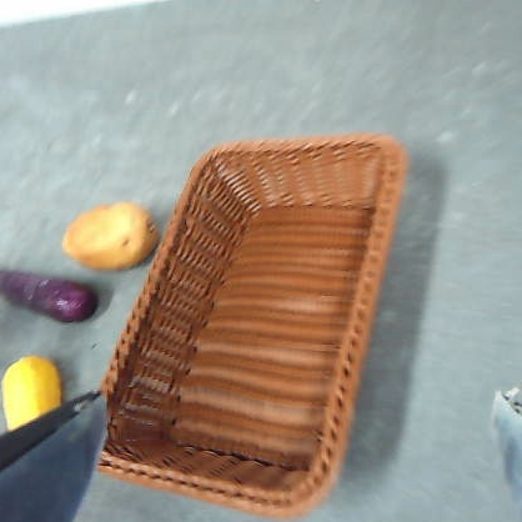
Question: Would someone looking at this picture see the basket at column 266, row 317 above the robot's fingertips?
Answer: Yes.

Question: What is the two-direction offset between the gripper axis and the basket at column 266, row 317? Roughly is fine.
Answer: The gripper should go 4 cm left and 11 cm down.

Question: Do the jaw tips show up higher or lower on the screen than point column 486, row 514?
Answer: The jaw tips are higher in the photo.

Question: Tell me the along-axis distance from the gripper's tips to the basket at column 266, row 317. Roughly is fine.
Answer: About 31 cm along the axis.

